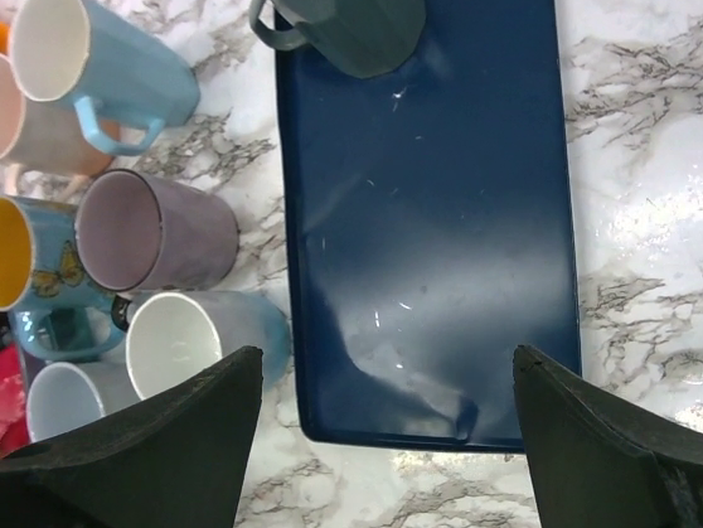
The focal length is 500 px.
[request] Along the horizontal axis, is the end effector right of the slate-blue mug at <80, 58>? Return JSON.
[reply] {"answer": true}
[request] Which way do you shift the gripper sideways to widen the gap between it and the white mug at <180, 332>? Return JSON.
[reply] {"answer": "right"}
[request] relative to the slate-blue mug at <80, 58>, is the white mug at <180, 332> down or up in the photo
Return JSON.
[reply] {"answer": "down"}
